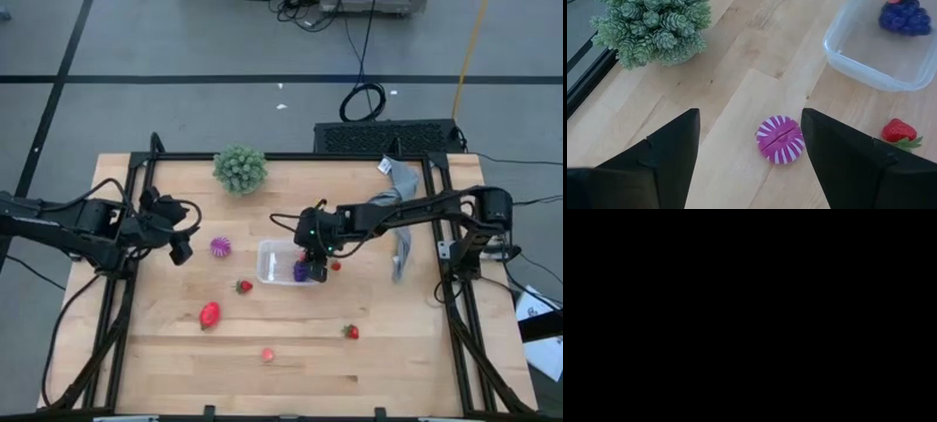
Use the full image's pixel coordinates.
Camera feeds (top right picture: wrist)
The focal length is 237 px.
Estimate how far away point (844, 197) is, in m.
0.075
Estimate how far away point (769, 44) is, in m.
0.362
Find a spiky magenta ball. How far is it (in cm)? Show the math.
Position in the image: (780, 141)
Opposite edges: (770, 116), (789, 162)
Span in pixels = √((789 - 770)² + (162 - 116)²) = 50 px
Actual span ≈ 5.4 cm
Depth = focal length × actual span / span in pixels = 237 × 5.4 / 50 = 25.6 cm
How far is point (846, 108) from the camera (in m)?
0.301
